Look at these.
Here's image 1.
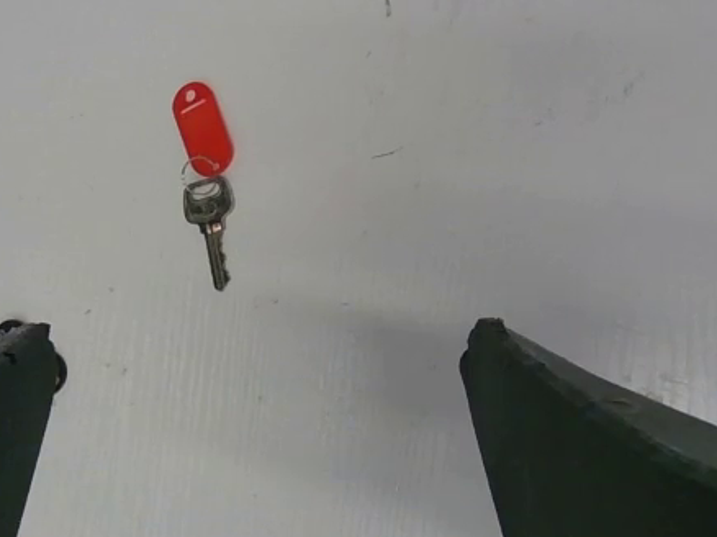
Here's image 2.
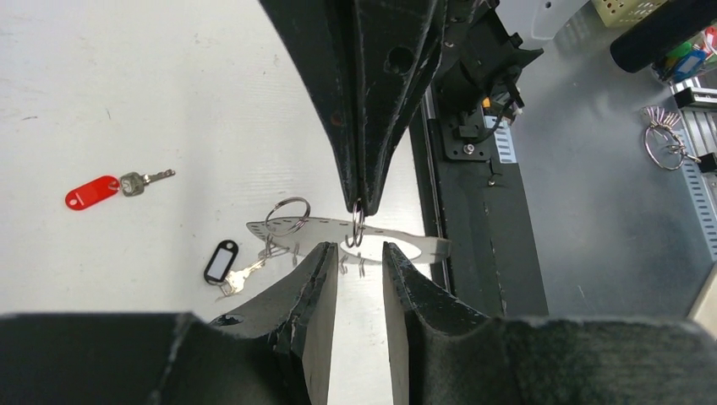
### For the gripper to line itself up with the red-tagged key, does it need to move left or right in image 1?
left

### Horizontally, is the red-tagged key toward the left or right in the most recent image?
left

